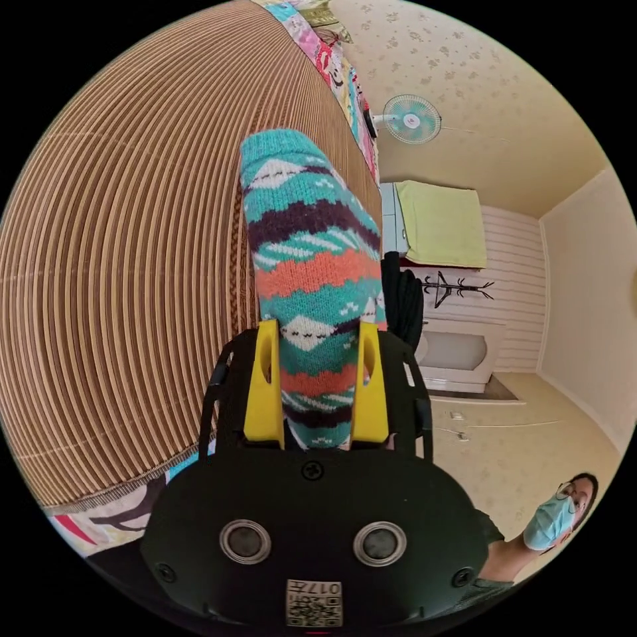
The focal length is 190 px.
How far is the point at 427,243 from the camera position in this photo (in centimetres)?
175.4

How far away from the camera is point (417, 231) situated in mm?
1759

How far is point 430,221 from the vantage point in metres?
1.688

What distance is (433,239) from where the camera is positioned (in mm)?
1726
